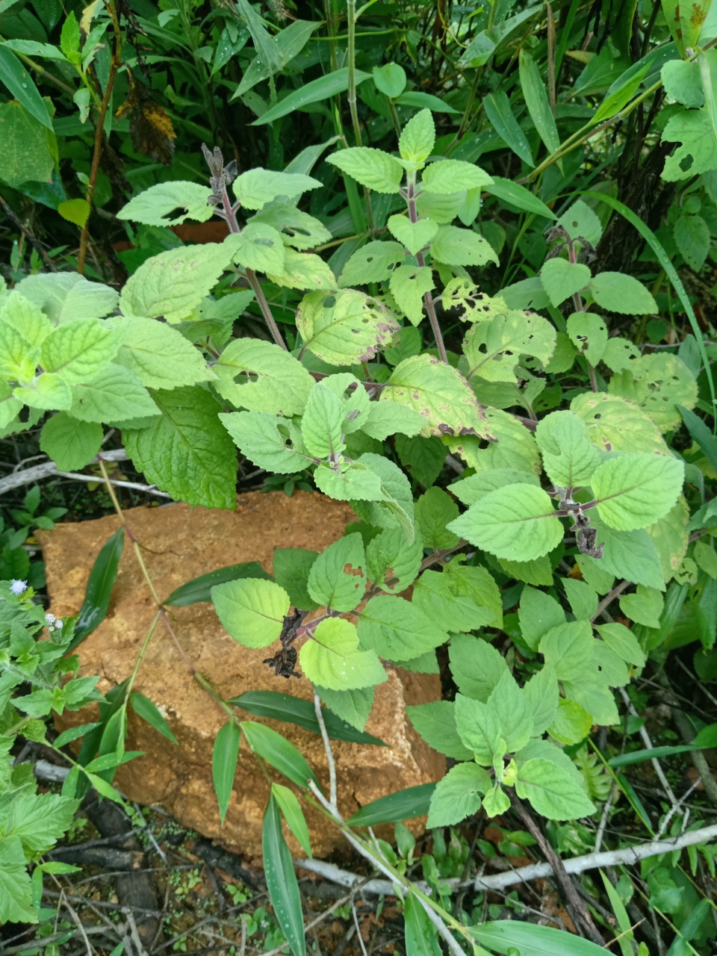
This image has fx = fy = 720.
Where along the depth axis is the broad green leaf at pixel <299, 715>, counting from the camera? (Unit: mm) 542 mm.
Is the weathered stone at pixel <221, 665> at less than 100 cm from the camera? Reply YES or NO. YES.
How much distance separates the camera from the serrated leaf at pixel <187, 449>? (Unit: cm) 45.7 cm.
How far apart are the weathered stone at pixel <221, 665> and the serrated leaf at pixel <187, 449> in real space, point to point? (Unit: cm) 21.4 cm.
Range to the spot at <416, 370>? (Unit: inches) 19.5 in.
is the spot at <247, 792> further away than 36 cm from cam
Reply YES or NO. YES.
